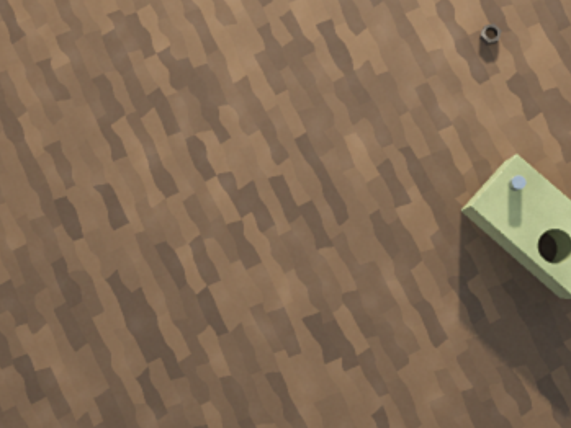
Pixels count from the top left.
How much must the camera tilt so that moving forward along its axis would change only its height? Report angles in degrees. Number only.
6
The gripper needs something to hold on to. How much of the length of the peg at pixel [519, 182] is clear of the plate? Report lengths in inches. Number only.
0.4
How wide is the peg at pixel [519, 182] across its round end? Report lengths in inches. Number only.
0.3
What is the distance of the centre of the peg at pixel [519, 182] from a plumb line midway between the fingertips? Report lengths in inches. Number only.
6.5
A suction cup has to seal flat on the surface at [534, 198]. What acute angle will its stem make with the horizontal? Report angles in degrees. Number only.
90
